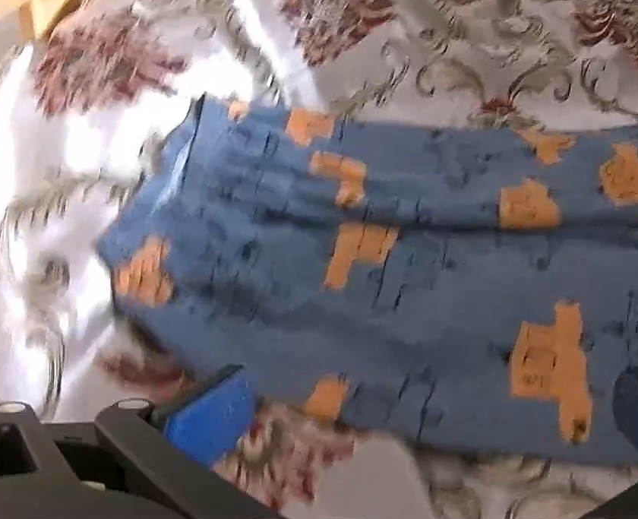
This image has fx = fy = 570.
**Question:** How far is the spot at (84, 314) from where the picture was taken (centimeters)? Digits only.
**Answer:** 28.4

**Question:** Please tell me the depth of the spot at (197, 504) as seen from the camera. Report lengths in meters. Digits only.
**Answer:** 0.068

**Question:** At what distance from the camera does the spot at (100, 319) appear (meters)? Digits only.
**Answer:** 0.292

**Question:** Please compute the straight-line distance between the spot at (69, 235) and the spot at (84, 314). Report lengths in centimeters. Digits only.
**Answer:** 5.2

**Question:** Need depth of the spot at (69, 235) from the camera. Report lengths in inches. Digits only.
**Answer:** 12.1

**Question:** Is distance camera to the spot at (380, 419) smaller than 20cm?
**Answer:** nope

